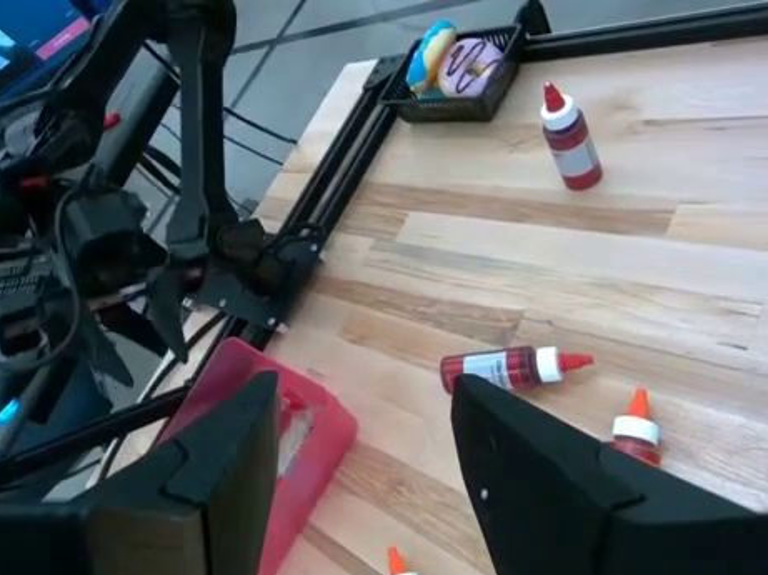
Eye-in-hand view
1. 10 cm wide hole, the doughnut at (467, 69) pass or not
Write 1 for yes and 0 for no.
1
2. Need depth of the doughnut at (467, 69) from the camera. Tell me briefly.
Depth: 63.0 cm.
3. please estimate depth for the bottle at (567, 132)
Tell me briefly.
About 47.0 cm.
